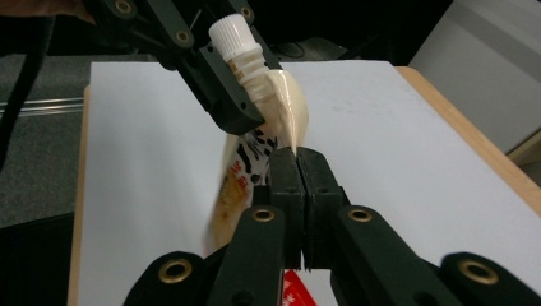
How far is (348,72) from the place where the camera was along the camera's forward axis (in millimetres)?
483

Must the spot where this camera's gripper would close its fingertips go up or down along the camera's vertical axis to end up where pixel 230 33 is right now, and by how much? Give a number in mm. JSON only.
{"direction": "up", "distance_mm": 53}

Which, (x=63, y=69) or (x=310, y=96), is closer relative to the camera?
(x=310, y=96)

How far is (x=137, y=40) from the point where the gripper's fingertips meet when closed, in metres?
0.08

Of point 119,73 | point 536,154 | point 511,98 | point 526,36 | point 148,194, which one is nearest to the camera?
point 148,194

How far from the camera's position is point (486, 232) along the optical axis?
312 millimetres

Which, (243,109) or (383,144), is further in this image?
(383,144)

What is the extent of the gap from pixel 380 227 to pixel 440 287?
18 mm

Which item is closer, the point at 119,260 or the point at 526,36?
the point at 119,260

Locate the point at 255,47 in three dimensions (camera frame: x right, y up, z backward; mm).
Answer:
(-5, 40, -105)

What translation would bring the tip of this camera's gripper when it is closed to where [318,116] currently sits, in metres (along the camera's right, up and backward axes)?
(0.059, 0.057, -0.278)

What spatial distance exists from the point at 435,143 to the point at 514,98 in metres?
1.14

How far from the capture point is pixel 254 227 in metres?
0.06

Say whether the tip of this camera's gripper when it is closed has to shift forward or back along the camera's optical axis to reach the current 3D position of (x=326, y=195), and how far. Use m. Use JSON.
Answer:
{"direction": "back", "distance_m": 0.038}

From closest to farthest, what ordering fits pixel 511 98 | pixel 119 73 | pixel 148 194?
pixel 148 194 < pixel 119 73 < pixel 511 98

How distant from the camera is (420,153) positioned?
37.9 centimetres

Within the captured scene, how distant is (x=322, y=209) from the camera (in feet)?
0.24

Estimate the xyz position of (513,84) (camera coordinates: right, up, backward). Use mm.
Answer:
(1039, 290, -1173)

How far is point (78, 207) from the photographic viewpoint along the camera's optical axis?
0.25 metres

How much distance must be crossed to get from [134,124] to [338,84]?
31.0cm

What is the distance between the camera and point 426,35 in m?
1.49

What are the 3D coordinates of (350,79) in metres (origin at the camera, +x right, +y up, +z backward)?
(0.136, 0.124, -0.468)

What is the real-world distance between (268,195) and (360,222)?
0.093 ft

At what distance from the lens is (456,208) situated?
32.7cm

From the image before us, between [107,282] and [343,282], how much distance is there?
0.702ft

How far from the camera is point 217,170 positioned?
299 millimetres

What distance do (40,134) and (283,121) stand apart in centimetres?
122.0
